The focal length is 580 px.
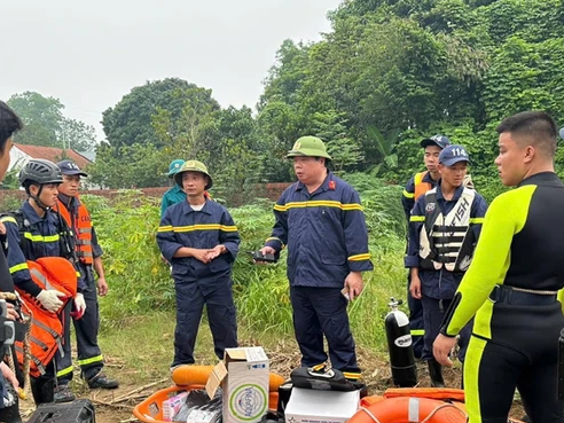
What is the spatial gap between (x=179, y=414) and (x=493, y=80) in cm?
1619

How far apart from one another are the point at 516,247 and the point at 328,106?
15671 millimetres

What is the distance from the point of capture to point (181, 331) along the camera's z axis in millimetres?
5555

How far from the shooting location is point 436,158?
584 cm

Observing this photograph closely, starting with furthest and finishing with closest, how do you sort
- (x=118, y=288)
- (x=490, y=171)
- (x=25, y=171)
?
(x=490, y=171)
(x=118, y=288)
(x=25, y=171)

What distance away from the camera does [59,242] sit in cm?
499

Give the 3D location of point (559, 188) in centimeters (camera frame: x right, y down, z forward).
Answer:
(133, -11, 277)

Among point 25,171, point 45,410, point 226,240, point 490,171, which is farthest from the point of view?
point 490,171

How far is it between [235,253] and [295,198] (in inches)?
36.4

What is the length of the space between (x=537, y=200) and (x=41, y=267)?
12.4ft

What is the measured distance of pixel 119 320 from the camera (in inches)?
321

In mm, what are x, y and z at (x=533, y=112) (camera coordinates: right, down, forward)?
(1233, -479, 2866)

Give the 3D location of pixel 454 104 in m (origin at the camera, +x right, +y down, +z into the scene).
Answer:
(5.39, -3.31, 18.29)

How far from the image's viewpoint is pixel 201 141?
17029 millimetres

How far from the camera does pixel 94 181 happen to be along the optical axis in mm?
22632

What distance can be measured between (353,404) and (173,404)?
1420mm

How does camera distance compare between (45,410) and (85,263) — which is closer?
(45,410)

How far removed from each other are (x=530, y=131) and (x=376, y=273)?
559cm

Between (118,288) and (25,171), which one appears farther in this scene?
(118,288)

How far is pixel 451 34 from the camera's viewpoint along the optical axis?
2027cm

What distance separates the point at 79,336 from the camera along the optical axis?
18.3 feet

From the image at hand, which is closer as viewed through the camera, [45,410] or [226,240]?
[45,410]

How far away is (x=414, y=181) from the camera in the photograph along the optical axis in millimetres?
6005
